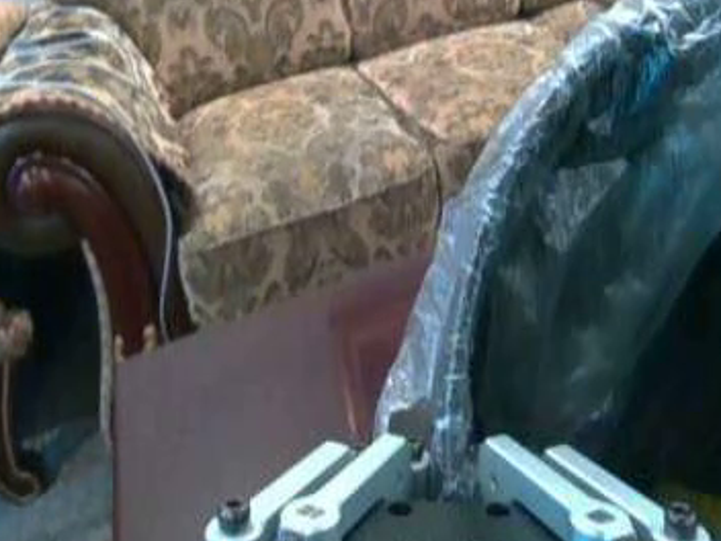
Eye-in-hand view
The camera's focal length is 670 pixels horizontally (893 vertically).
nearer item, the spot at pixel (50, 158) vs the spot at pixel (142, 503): the spot at pixel (142, 503)
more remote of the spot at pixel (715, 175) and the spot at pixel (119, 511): the spot at pixel (119, 511)
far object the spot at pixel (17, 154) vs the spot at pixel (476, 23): the spot at pixel (476, 23)
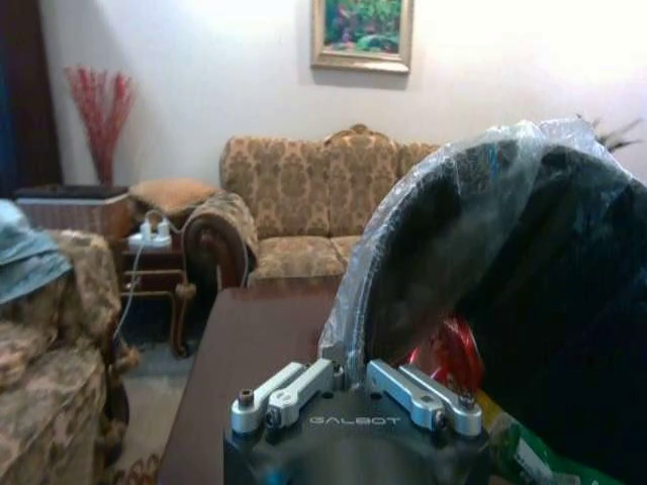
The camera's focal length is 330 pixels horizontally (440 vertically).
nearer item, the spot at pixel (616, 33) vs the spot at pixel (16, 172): the spot at pixel (16, 172)
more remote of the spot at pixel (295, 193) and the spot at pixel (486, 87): the spot at pixel (486, 87)
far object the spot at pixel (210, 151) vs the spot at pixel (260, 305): the spot at pixel (210, 151)
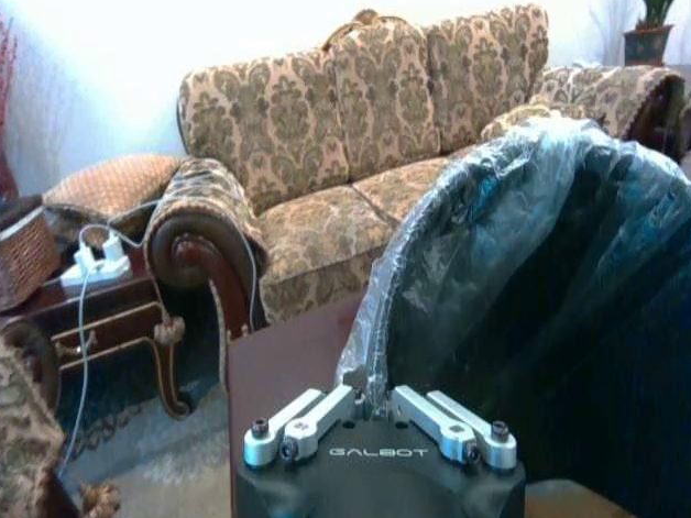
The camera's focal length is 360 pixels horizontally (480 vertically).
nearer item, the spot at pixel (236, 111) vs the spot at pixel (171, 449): the spot at pixel (171, 449)
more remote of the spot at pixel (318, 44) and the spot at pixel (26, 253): the spot at pixel (318, 44)
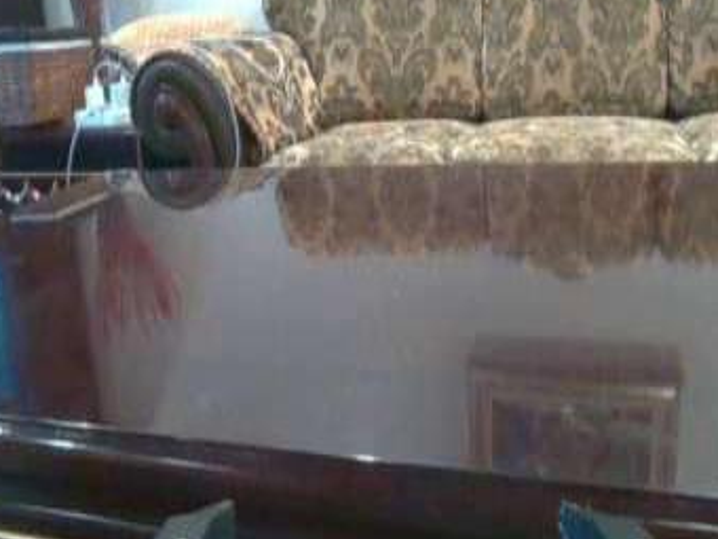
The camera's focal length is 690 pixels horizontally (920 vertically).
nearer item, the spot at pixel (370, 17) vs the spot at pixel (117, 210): the spot at pixel (117, 210)
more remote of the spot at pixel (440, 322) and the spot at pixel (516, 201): the spot at pixel (516, 201)
